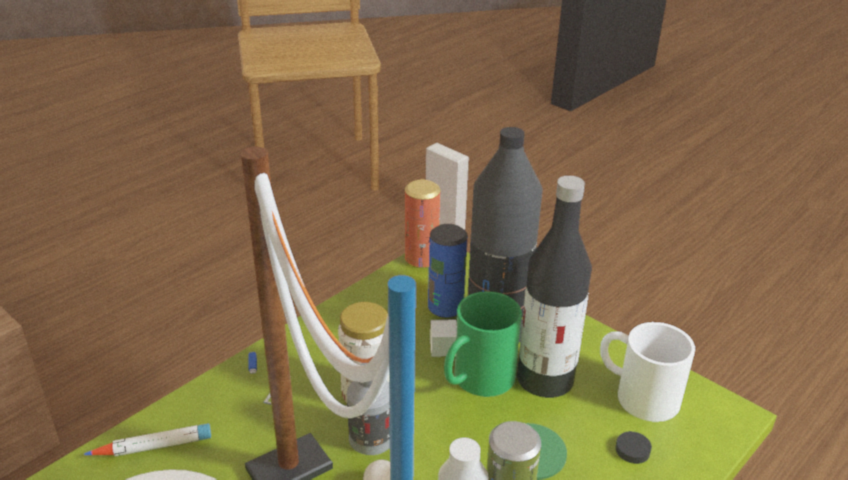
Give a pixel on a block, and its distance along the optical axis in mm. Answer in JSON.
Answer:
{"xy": [442, 336], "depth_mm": 1140}

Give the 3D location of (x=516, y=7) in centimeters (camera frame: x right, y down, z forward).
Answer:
(49.4, -124.3, 452.4)

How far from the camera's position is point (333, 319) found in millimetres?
1220

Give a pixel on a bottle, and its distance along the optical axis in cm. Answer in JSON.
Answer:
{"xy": [555, 300], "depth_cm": 100.6}

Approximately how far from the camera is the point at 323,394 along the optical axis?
0.80 meters

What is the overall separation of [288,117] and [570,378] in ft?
8.30

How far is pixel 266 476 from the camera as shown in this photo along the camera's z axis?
966mm

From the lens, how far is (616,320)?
2.39 m

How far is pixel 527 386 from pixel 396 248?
159.0 cm

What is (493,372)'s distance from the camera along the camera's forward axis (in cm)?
107.3

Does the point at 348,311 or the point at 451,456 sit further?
the point at 348,311

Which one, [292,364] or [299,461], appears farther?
[292,364]

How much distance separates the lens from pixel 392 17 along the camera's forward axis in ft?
14.40

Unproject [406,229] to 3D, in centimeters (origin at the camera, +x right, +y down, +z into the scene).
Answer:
(-2.7, -1.6, 129.9)

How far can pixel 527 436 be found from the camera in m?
0.86

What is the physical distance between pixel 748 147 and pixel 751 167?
0.16m

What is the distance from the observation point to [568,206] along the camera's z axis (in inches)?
37.76

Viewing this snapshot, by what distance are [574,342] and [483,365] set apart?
117 millimetres

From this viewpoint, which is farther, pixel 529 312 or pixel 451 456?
pixel 529 312
